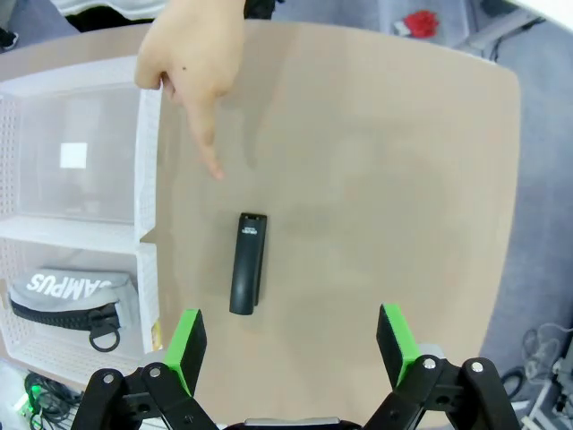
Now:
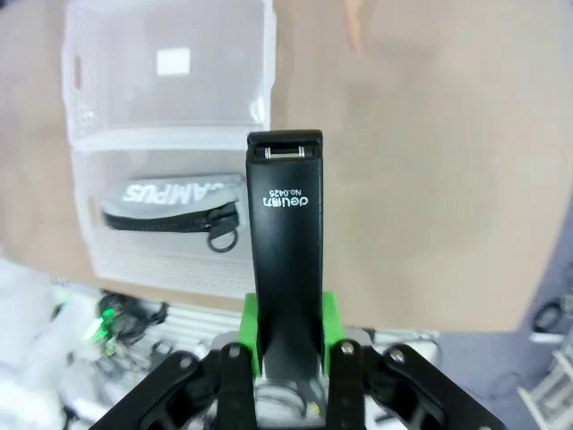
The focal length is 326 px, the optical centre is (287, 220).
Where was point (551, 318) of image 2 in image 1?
[513, 387]
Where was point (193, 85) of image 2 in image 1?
[89, 180]
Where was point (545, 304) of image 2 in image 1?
[506, 374]
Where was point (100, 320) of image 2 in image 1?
[28, 394]
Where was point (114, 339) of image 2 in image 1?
[41, 415]
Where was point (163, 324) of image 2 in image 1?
hidden
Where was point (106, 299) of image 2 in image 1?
[31, 376]
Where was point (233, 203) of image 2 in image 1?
[113, 305]
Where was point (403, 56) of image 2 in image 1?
[291, 150]
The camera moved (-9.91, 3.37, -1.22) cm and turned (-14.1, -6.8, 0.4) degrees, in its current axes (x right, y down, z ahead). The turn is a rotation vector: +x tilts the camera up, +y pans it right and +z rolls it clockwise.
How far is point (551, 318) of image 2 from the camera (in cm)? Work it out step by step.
In image 1: (513, 387)
Lens distortion: too large to triangulate
Estimated depth ≈ 147.3 cm
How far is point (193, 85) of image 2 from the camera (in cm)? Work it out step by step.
In image 1: (89, 180)
Lens distortion: too large to triangulate
Estimated depth ≈ 40.3 cm
